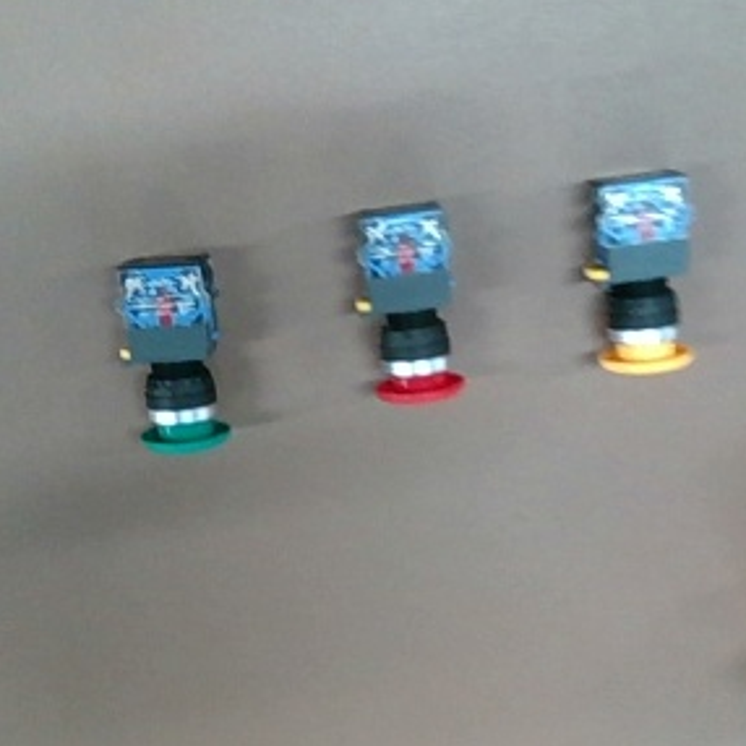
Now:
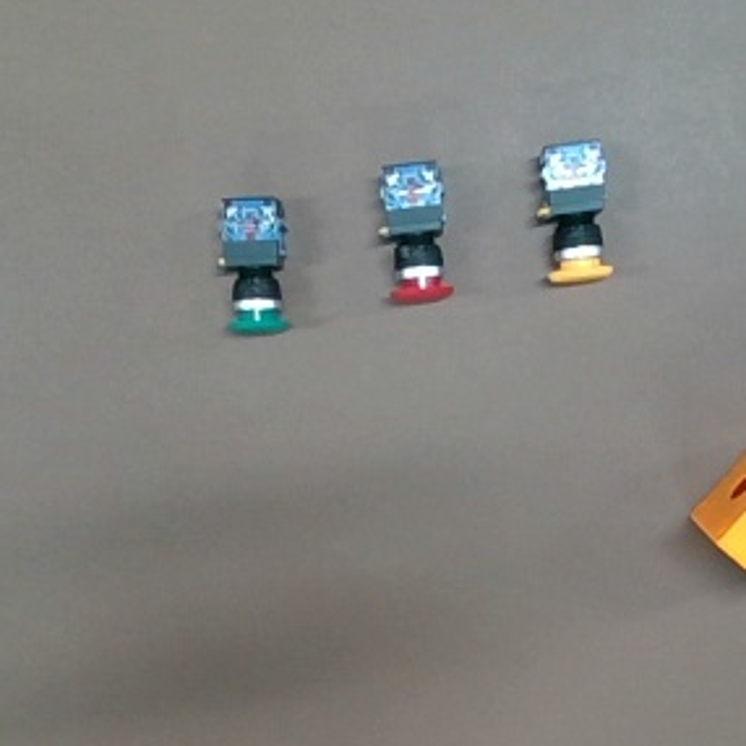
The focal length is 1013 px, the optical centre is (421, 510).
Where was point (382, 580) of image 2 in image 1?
[368, 726]
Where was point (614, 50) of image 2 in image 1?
[707, 22]
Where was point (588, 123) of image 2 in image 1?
[658, 133]
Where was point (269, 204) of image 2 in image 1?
[191, 271]
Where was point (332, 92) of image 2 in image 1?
[275, 87]
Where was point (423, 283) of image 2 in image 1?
[424, 381]
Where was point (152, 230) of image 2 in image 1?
[15, 296]
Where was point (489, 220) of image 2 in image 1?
[514, 273]
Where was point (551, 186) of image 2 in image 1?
[610, 240]
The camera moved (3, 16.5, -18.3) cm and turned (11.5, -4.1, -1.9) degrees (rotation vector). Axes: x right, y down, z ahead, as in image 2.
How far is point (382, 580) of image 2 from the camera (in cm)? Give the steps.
Same point in image 1: (368, 726)
Lens distortion: small
Without the rotation = (368, 726) rotated by (-11.5, 4.1, 1.9) degrees = (429, 950)
Disparity in y = 950 - 580 = 370 px
Pixels from centre = 950 - 510 = 440 px
Depth = (focal length * move down - pixels from centre * move ahead) / disparity = (1013 * 16.5 - 440 * (-18.3)) / 370 = (16714.5 - (-8052)) / 370 = 24766.5 / 370 = 66.9 cm
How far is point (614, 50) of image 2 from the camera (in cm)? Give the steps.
Same point in image 1: (707, 22)
Lens distortion: small
Without the rotation = (707, 22) rotated by (-11.5, 4.1, 1.9) degrees = (776, 256)
Disparity in y = 256 - 50 = 206 px
Pixels from centre = 256 - 510 = -254 px
Depth = (focal length * move down - pixels from centre * move ahead) / disparity = (1013 * 16.5 - (-254) * (-18.3)) / 206 = (16714.5 - 4648.2) / 206 = 12066.3 / 206 = 58.6 cm
